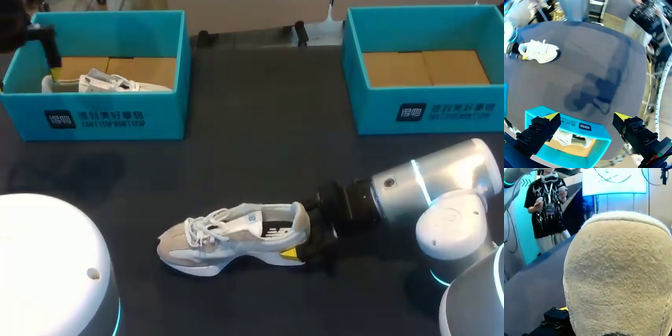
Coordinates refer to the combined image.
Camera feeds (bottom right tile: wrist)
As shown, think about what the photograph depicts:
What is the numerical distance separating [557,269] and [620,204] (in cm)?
181.1

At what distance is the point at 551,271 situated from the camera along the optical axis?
0.941ft

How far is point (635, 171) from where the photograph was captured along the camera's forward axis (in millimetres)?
1301

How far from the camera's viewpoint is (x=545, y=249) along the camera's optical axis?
109.0cm

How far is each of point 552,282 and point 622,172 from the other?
1832 millimetres

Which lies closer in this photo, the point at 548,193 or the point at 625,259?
the point at 625,259

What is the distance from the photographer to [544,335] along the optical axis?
5.4 cm

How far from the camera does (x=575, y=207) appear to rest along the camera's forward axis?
189.8 centimetres

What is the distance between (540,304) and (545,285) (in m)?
0.057

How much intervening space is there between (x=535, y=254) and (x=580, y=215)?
127.8 cm

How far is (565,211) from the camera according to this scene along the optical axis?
178.5 cm

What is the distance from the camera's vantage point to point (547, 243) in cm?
108.1

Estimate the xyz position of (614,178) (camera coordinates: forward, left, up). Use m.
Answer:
(1.454, -0.312, 1.174)

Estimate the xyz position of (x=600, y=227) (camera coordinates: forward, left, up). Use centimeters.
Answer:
(5.5, -0.6, 1.2)

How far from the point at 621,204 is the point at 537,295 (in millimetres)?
1911

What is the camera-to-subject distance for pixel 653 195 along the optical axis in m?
1.449

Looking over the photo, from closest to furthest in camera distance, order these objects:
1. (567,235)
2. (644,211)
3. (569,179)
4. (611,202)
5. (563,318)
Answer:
(563,318)
(567,235)
(644,211)
(611,202)
(569,179)

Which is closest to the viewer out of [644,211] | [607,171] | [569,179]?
[607,171]

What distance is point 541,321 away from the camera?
13.9 cm

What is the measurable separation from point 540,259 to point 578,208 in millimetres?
1768

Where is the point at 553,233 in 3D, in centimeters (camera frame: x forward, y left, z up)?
(108.4, 36.4, 18.4)

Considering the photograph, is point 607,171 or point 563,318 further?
point 607,171

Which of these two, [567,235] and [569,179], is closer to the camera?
[567,235]
